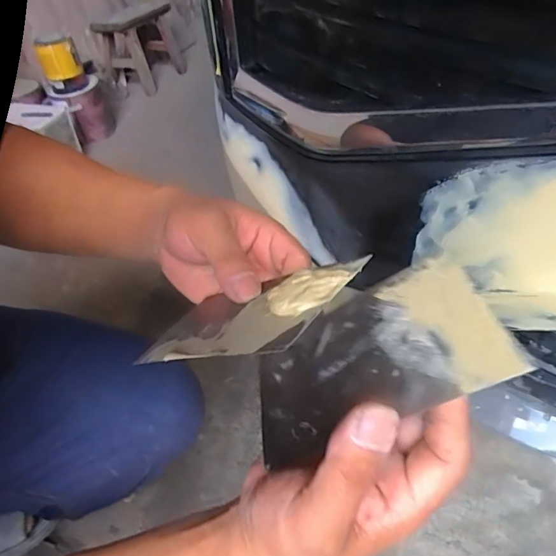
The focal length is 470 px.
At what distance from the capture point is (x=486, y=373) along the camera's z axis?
0.620ft

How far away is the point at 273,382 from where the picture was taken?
26.8 centimetres

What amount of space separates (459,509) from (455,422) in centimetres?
49.0

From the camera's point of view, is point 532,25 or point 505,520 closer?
point 532,25

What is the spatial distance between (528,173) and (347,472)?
18.8cm

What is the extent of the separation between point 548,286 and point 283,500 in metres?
0.17

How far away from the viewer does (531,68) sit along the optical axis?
248 millimetres

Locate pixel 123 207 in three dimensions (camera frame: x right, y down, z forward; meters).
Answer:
(-0.115, -0.053, 0.351)

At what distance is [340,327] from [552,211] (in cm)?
12.8

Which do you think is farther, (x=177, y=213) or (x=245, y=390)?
(x=245, y=390)

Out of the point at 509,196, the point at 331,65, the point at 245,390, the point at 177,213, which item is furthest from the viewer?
the point at 245,390

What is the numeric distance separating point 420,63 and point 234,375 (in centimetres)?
58.9

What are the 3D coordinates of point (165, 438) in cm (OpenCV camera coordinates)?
(-9.8, 14.0, 40.9)

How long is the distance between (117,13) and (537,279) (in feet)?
6.94

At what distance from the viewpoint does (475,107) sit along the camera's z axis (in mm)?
280

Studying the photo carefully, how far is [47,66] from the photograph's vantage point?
133.2 cm

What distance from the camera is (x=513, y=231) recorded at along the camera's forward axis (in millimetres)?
263

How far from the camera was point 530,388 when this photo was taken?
34.0 centimetres

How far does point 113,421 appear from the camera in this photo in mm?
398

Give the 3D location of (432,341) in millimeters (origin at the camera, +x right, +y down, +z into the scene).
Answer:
(70, 29, 212)

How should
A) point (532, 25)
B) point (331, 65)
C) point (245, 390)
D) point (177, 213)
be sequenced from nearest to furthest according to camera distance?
point (532, 25)
point (177, 213)
point (331, 65)
point (245, 390)

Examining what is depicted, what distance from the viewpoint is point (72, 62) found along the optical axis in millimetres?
1337

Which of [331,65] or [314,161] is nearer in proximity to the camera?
[331,65]
